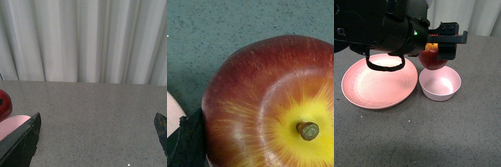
Q: Tell me the distance from the viewpoint to the apple at (296, 129). Measure in inches. Digits only.
A: 3.2
Q: does point (223, 91) exceed 7.3 inches in distance from the camera
Reply YES or NO.
A: NO
Q: checking depth order, point (188, 143) or point (173, 10) nearer the camera?
A: point (188, 143)
Q: At what distance from the camera does point (255, 102) appear (inches)? Digits only.
A: 3.2
Q: Find the real distance, not the image one, between the apple at (296, 129) and point (255, 102). Measure in inches. Digits only.
A: 0.7
Q: what depth is point (252, 62) at
Measure in inches. Digits only.
A: 3.4
Q: So how far is point (188, 143) from point (223, 91) (inches)? Digits only.
A: 0.8
